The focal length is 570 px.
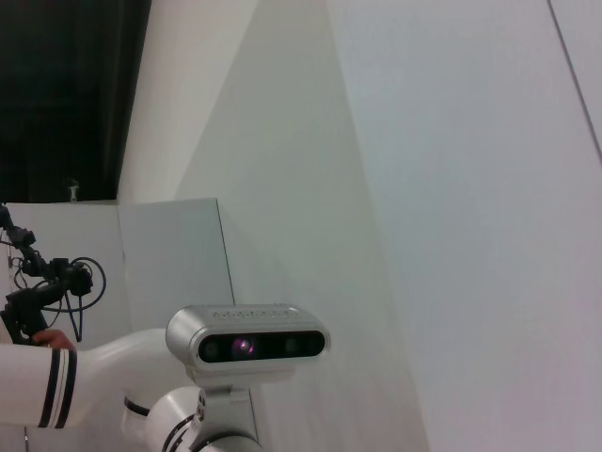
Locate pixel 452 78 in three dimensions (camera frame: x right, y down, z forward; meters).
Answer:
(0.205, -0.209, 0.806)

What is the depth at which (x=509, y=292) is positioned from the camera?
2.364ft

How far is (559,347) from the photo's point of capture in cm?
64.8

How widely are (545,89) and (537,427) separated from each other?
39.6 cm

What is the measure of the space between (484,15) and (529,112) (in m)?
0.159

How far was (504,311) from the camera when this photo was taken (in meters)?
0.730

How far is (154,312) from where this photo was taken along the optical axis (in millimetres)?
2421

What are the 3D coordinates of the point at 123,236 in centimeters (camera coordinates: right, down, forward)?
(-82.2, 4.2, 256.0)

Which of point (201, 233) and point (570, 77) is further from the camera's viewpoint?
point (201, 233)

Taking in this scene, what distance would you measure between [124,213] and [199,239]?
365 mm

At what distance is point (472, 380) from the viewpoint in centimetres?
79.3

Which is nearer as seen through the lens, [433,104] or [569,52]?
[569,52]

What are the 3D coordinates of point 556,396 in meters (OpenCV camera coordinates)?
(0.284, 0.193, 0.656)

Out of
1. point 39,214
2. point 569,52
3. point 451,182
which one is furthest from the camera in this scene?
point 39,214

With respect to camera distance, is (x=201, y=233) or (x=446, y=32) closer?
(x=446, y=32)

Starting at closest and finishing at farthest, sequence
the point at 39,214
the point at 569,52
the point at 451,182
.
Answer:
the point at 569,52 < the point at 451,182 < the point at 39,214

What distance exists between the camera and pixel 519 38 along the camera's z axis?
0.686m

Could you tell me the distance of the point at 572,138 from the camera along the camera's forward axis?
0.616 metres

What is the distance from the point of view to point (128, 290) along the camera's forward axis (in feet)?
8.055

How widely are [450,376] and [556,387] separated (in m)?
0.204

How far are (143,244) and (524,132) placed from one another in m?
2.144

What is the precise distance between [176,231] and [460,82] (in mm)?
2028

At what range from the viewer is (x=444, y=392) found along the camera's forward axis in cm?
85.4
